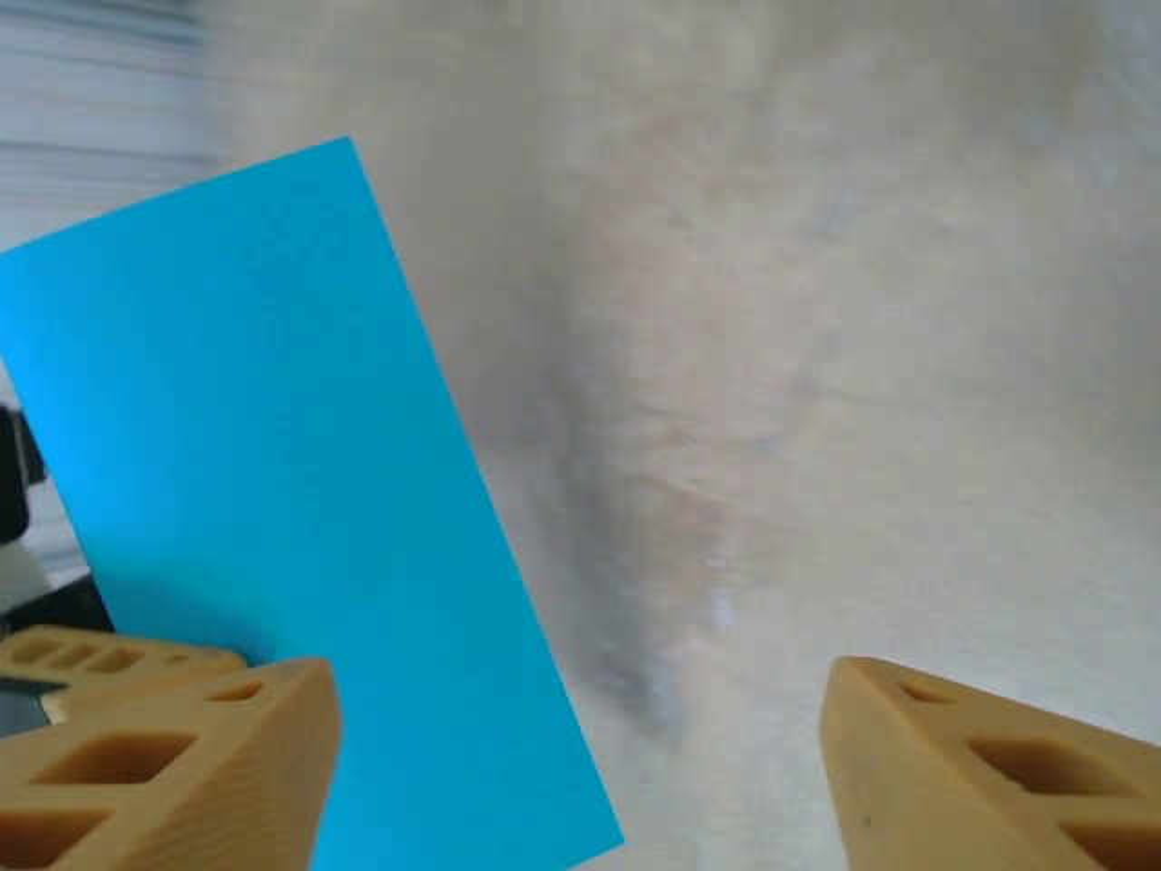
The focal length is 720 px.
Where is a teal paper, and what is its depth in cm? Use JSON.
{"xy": [214, 349], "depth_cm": 16.7}
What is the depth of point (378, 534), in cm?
17.4
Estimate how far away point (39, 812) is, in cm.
5.9
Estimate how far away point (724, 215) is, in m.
0.166
